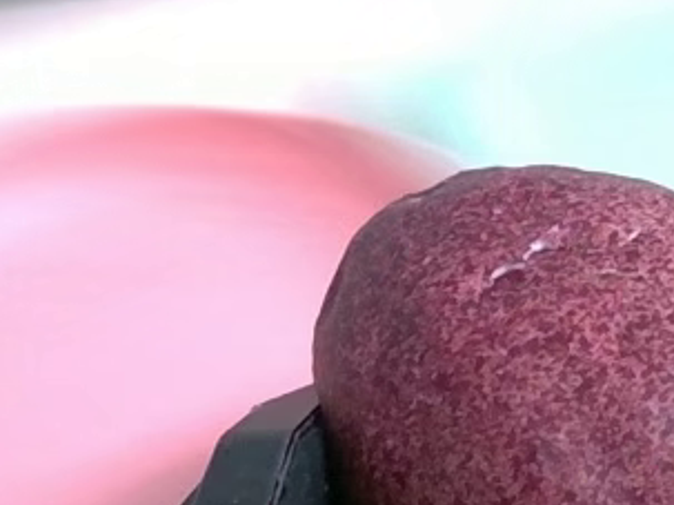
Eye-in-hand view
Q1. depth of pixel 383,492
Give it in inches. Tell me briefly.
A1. Estimated at 3.0 in.

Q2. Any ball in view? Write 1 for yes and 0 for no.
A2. 1

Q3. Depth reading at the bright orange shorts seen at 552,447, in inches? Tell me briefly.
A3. I'd need a view that shows the bright orange shorts, and this one doesn't.

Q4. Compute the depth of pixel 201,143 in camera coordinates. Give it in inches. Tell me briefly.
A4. Depth: 10.2 in.

